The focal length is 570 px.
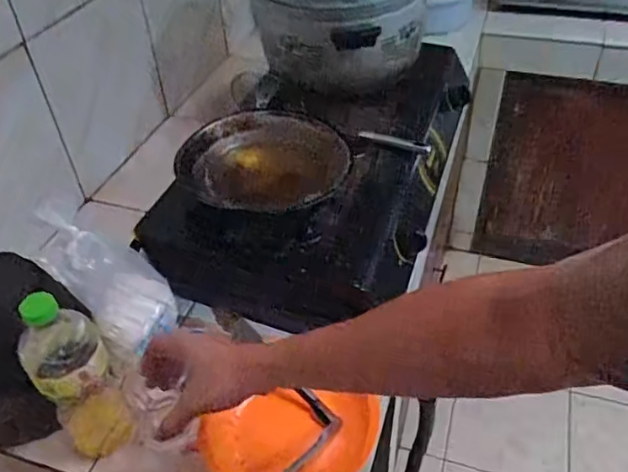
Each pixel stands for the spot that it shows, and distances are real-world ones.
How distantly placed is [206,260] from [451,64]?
1.881ft

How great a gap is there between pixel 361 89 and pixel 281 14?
0.184 m

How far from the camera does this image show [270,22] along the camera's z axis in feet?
3.057

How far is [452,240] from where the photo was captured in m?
1.861

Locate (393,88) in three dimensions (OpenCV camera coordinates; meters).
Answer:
(0.140, -0.258, 1.005)

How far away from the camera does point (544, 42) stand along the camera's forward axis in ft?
4.637

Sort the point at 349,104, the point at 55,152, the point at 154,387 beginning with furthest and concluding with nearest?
the point at 349,104 > the point at 55,152 > the point at 154,387

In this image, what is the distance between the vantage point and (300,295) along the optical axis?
732 mm

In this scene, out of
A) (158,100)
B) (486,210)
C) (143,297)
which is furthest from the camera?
(486,210)

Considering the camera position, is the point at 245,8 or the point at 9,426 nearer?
the point at 9,426

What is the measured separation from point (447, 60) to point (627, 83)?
649 mm

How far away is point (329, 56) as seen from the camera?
906 millimetres

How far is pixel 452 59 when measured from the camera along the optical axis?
1021mm

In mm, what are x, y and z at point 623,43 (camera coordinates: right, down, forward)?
(747, -464, 1383)

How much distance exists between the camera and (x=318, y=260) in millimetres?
729

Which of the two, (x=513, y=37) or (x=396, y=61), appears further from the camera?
(x=513, y=37)

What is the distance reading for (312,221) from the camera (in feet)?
2.466

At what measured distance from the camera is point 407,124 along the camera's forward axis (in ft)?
3.559

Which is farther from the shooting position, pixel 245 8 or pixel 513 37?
pixel 513 37

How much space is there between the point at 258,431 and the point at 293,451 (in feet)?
0.156

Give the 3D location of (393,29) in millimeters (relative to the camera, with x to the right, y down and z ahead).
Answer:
(124, -323, 896)

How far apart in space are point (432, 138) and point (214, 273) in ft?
1.503

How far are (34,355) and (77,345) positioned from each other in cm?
3.8
